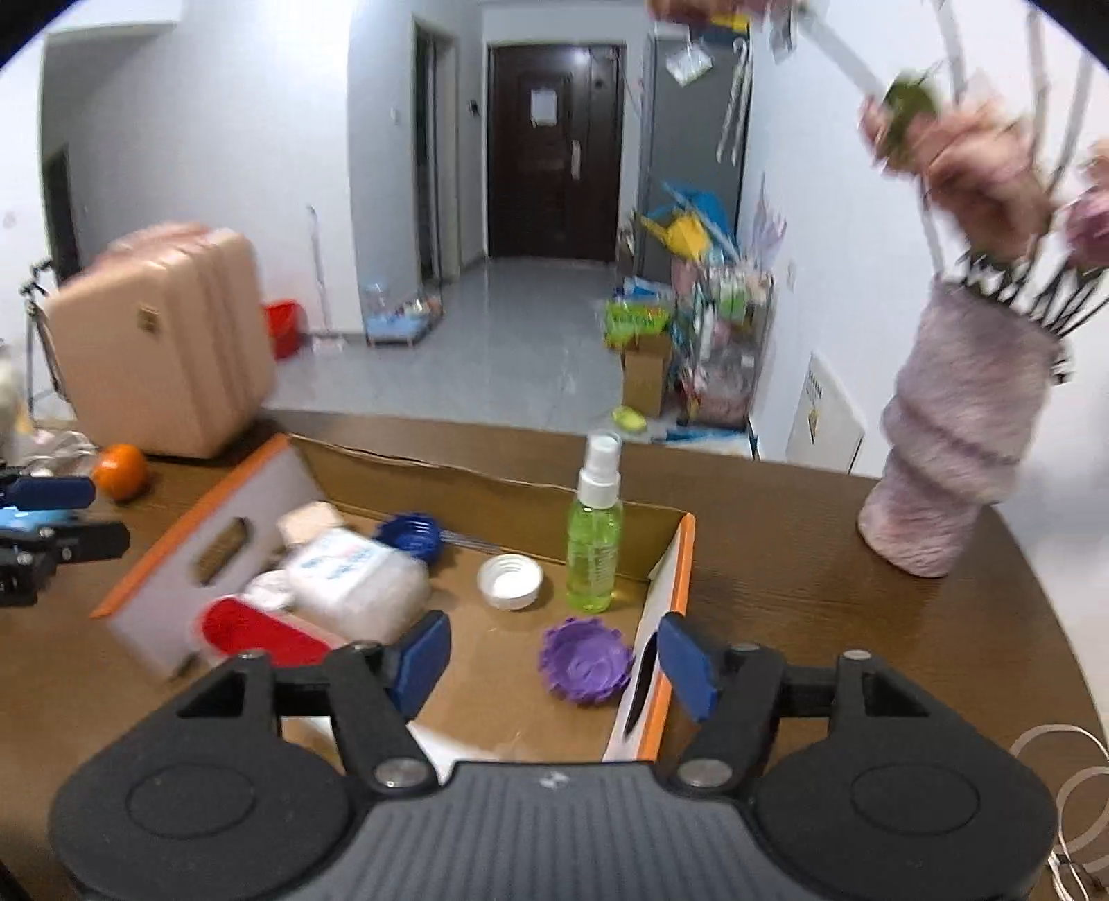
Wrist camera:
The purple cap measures 5.6 cm across.
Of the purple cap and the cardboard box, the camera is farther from the cardboard box.
